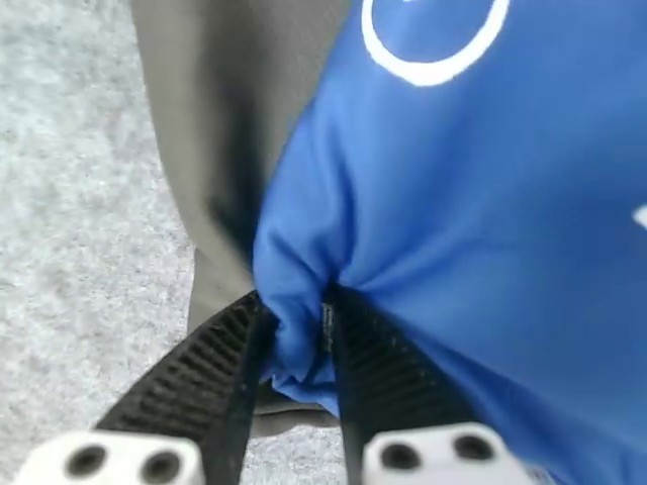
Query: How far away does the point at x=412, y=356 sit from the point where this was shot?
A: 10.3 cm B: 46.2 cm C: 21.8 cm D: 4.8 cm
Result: A: 10.3 cm
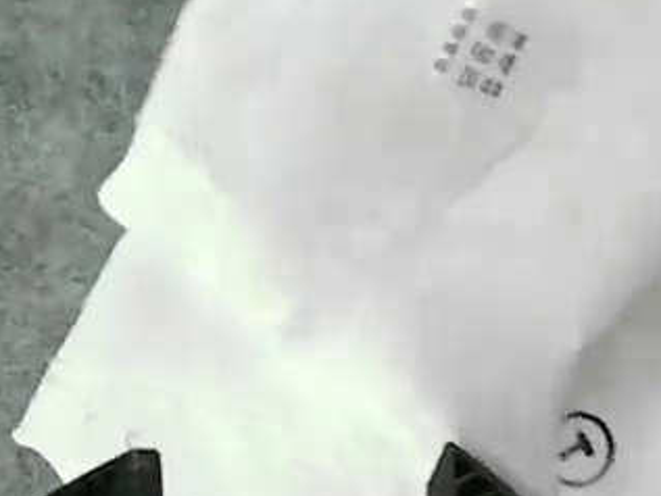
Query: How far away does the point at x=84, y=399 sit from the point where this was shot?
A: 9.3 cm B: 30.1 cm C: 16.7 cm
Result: C: 16.7 cm
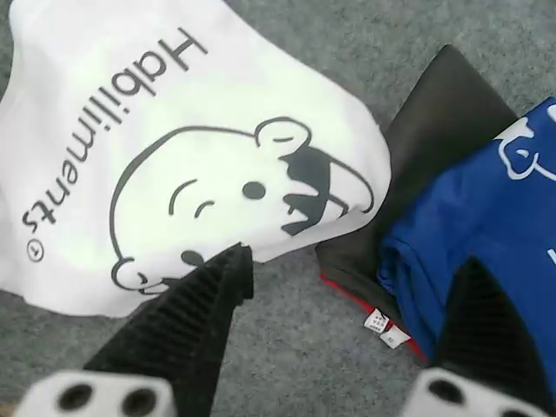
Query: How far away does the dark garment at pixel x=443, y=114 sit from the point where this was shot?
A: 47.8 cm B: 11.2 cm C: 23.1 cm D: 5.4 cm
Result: C: 23.1 cm
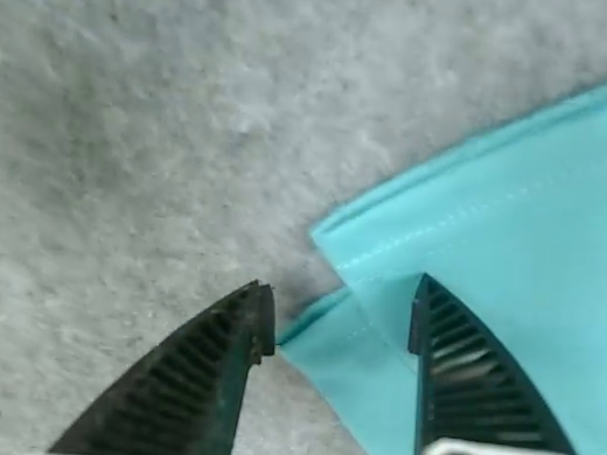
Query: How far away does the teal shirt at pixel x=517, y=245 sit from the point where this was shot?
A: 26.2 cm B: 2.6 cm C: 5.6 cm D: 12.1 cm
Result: D: 12.1 cm
